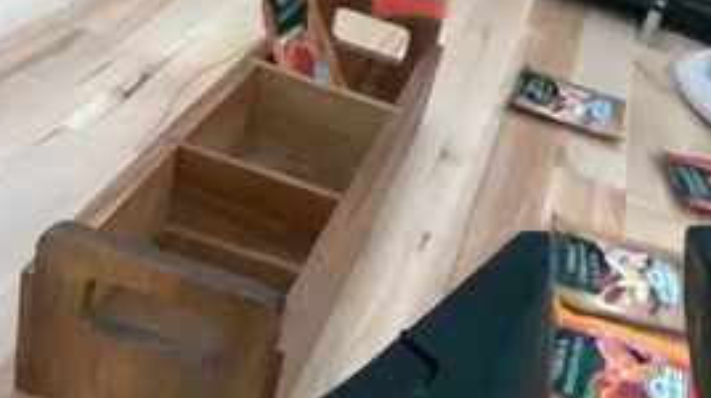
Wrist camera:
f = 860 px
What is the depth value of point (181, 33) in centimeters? 51.0 centimetres
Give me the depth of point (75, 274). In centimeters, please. 27.6 centimetres
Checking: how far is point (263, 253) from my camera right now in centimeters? 35.4 centimetres
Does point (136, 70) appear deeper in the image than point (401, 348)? yes
